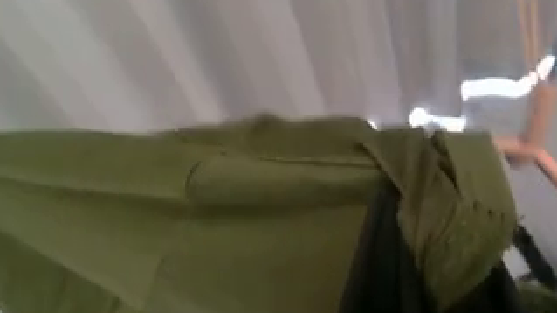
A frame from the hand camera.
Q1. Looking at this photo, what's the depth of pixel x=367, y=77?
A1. 1.41 metres

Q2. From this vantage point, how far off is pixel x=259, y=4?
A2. 1.22 metres

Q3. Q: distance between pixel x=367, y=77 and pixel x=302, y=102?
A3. 0.17 metres

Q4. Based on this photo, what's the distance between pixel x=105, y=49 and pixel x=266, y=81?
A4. 0.35 metres

